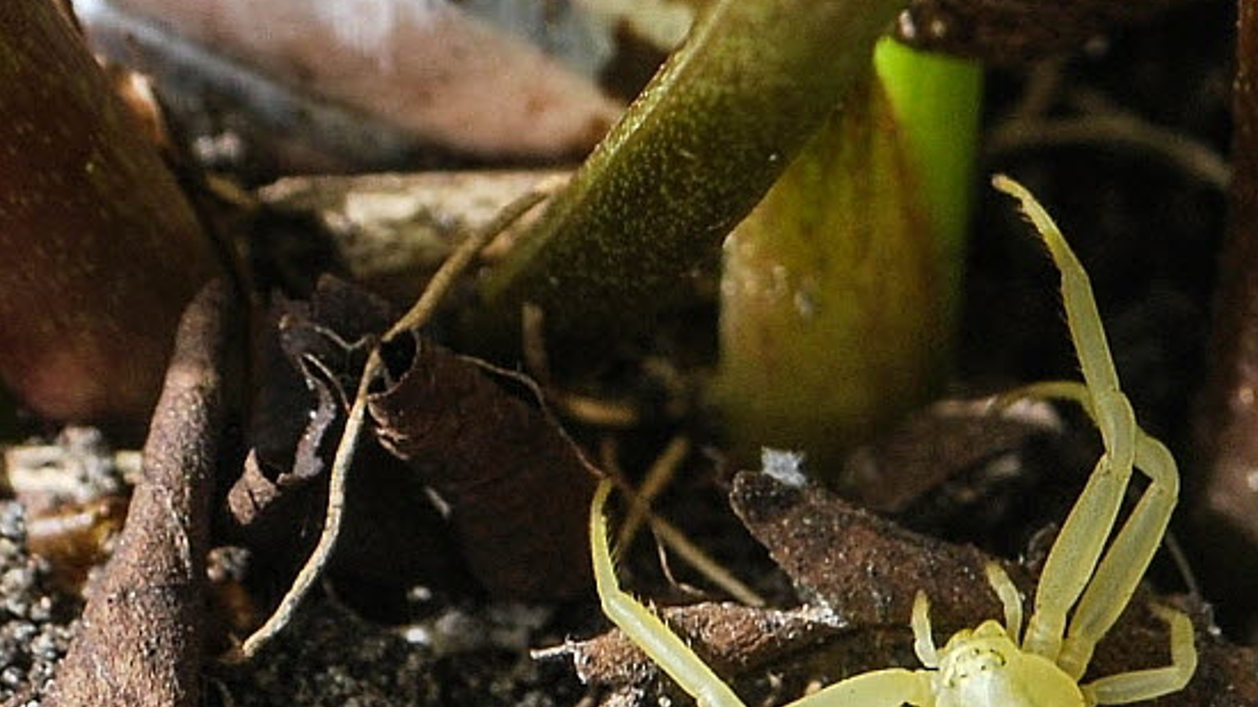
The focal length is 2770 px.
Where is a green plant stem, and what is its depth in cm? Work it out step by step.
Location: (852, 264)
Edges: (776, 447), (941, 58)
Size in the image = sqrt((941 - 776)^2 + (447 - 58)^2) = 423 px
Real size: about 1.1 cm
Distance from the camera = focal length * real size / size in the image = 2770 * 1.1 / 423 = 7.2 cm
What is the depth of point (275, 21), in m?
0.07
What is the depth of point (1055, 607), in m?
0.07
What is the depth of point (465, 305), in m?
0.07
